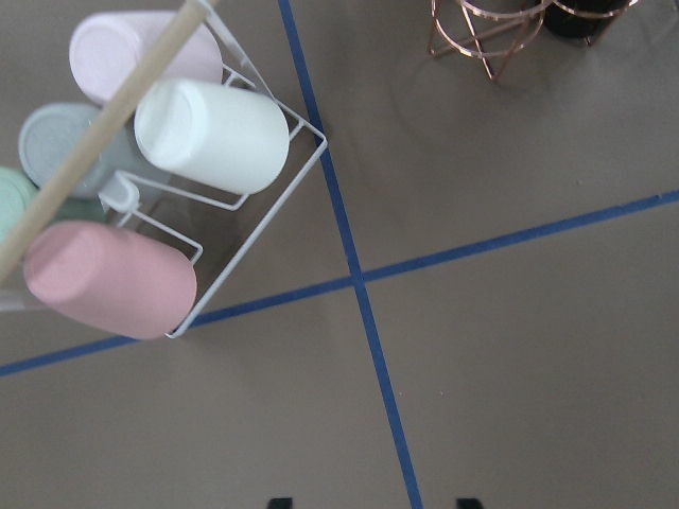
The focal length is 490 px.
1. the spot at (314, 50) or the spot at (162, 162) nearer to camera
the spot at (162, 162)
2. From where this photo was taken, how far away is the spot at (70, 294)?
approximately 27.7 centimetres
3. depth of the spot at (549, 167)
approximately 41.2 centimetres
4. Depth estimate for the spot at (324, 73), please.
approximately 42.0 centimetres
5. what depth is the spot at (540, 187) at
approximately 41.2 centimetres
6. Looking at this photo, what's the depth of the spot at (414, 198)?
approximately 41.6 centimetres
7. What distance separates the spot at (540, 187) from the spot at (162, 162)?
approximately 29.9 centimetres
